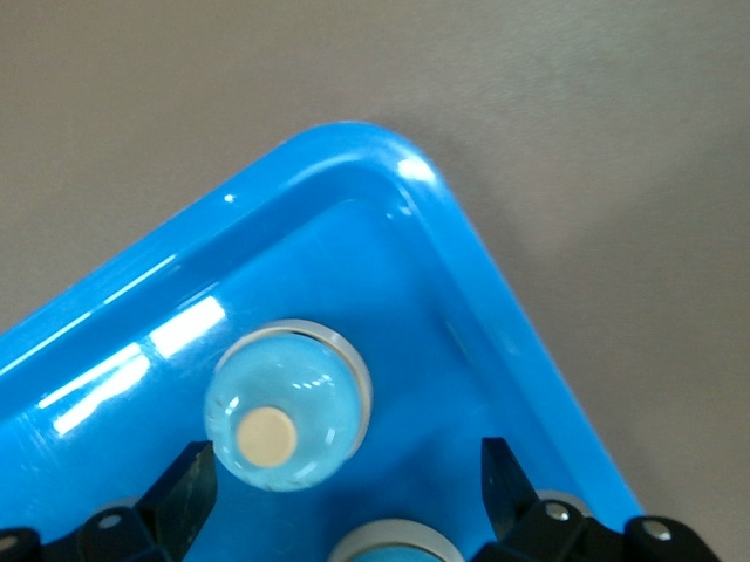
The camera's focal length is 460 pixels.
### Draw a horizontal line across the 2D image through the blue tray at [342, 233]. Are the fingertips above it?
No.

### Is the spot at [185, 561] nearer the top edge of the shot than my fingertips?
No.

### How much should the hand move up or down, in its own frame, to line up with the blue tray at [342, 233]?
Shift 7.7 centimeters up.

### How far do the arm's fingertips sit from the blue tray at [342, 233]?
About 8.2 centimeters from the blue tray.

